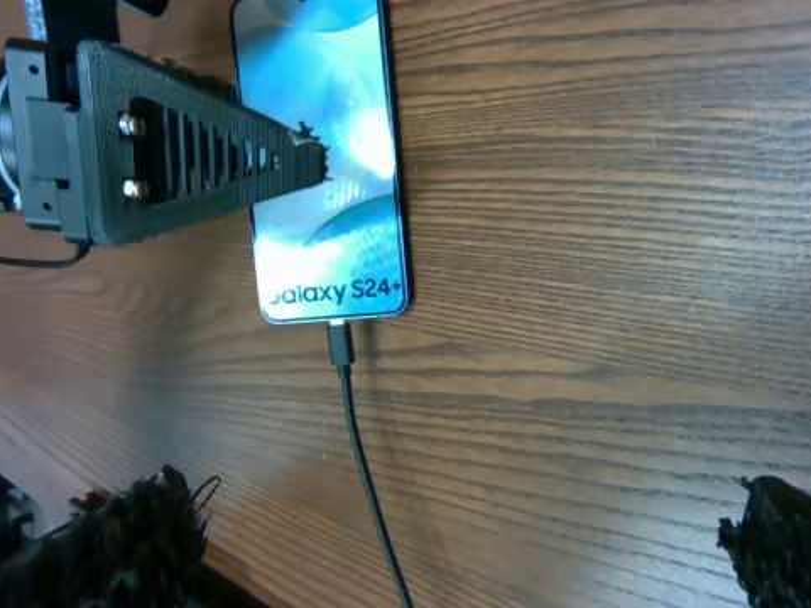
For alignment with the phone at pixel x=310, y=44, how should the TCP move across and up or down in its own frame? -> Left: 3.4 inches / up: 2.9 inches
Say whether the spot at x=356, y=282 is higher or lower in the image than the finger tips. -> Higher
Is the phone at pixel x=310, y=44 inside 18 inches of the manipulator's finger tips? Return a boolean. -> True
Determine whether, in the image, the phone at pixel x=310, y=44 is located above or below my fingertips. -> Above
